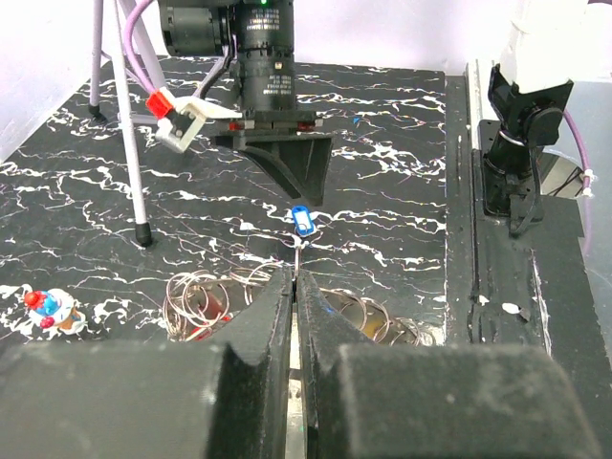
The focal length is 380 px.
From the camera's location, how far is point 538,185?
1.589 ft

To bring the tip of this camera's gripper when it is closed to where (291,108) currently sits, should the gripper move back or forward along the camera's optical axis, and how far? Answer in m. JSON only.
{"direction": "forward", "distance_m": 0.211}

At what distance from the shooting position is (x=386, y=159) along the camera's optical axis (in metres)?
0.56

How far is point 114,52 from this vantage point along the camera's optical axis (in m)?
0.42

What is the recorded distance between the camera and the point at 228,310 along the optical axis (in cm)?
42.5

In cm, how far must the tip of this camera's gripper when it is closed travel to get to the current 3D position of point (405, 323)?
29.0

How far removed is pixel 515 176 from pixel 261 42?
15.19 inches

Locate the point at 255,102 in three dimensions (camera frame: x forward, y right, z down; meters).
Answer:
(0.348, -0.040, -0.121)

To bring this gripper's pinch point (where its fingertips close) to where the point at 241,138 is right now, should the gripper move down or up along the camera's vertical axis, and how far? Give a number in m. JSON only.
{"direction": "up", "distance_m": 0.102}

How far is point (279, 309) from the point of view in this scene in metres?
0.11

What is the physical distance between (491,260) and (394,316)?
0.15 m

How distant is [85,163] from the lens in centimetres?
60.1

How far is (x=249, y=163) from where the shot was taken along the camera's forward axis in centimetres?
57.4

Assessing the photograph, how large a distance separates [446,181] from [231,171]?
12.28 inches

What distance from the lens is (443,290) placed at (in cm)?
42.3

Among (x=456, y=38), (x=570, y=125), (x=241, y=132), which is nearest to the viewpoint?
(x=241, y=132)

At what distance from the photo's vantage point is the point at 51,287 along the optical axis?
18.07 inches

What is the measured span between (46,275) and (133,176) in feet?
0.56

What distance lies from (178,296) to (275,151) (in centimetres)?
21.0

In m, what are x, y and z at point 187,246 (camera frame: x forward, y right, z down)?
(0.483, -0.143, 0.018)

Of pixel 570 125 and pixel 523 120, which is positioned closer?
pixel 523 120

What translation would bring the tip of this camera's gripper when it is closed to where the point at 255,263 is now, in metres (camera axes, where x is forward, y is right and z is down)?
(0.312, -0.051, 0.020)

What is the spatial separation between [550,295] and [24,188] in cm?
73.5

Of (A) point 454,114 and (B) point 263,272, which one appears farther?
(A) point 454,114

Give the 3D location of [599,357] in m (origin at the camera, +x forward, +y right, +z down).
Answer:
(0.367, 0.298, 0.124)

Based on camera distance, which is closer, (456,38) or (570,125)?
(570,125)

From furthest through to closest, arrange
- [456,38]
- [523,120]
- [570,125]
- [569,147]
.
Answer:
[456,38] → [569,147] → [570,125] → [523,120]
